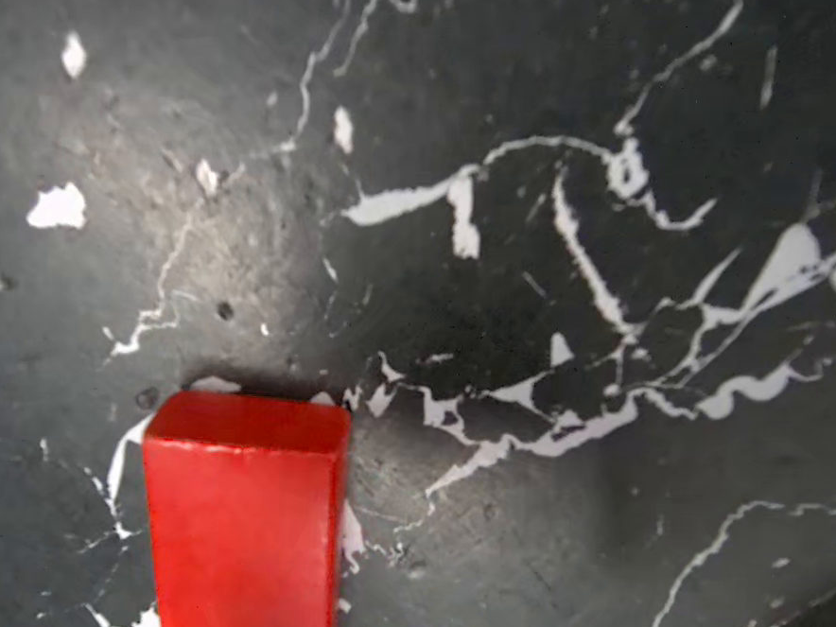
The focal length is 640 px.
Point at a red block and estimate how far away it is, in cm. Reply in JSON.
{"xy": [244, 459], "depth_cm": 9.3}
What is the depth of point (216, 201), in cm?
9.3
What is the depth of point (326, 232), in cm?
9.3
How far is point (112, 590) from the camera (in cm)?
12.6
